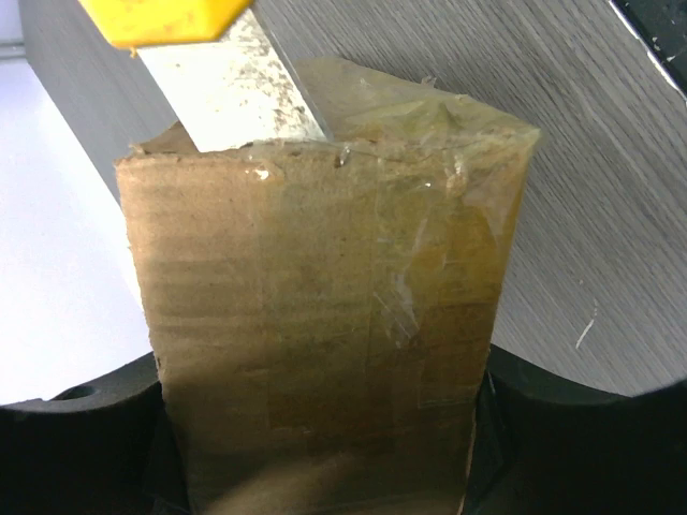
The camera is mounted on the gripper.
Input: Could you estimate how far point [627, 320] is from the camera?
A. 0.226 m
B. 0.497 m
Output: A. 0.226 m
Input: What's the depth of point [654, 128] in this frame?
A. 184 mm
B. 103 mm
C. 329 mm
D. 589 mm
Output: A. 184 mm
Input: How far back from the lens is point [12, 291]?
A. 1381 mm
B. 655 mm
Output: B. 655 mm
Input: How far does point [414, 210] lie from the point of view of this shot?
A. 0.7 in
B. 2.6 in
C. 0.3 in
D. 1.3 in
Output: B. 2.6 in
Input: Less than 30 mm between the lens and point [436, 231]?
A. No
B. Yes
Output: A. No
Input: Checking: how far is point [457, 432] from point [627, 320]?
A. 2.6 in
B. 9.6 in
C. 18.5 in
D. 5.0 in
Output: B. 9.6 in
